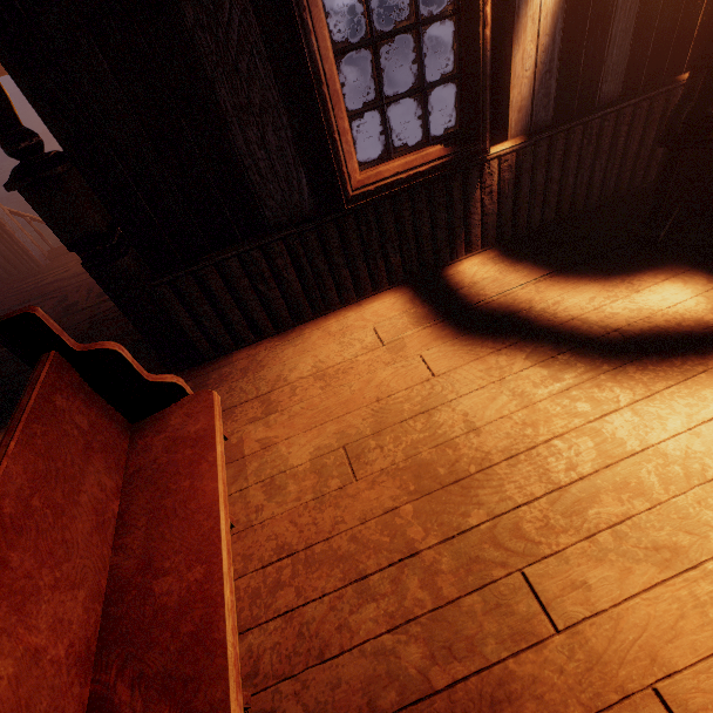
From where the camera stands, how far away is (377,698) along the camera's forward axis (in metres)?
1.51

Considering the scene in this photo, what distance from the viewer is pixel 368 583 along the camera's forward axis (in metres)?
1.81

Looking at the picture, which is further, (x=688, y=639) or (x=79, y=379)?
(x=79, y=379)

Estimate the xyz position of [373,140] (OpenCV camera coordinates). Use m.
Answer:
(0.44, -5.55, 9.69)

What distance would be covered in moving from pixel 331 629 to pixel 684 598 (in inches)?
58.2

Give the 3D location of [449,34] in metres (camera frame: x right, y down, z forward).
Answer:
(4.63, -15.95, 18.77)

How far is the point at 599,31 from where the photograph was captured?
267 centimetres

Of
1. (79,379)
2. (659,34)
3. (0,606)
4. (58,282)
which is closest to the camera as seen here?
(0,606)

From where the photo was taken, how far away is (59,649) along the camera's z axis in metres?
1.26

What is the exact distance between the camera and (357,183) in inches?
108

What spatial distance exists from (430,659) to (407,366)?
1.68 m

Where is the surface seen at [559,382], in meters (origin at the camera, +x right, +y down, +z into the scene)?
(1.27, 0.17, 2.34)

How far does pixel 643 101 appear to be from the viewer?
10.1 ft

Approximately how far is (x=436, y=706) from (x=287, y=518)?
3.52 feet

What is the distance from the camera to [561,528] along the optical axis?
178cm

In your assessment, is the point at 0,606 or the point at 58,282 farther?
the point at 58,282

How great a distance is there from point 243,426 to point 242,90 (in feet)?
7.00

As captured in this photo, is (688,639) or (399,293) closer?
(688,639)

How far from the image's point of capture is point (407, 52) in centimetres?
1103

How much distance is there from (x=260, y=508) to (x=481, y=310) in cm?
214

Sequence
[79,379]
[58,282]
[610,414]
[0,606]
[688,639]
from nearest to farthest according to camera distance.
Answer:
[0,606] < [688,639] < [79,379] < [610,414] < [58,282]

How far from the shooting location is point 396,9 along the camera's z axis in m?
22.1

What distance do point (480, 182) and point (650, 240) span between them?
143 cm
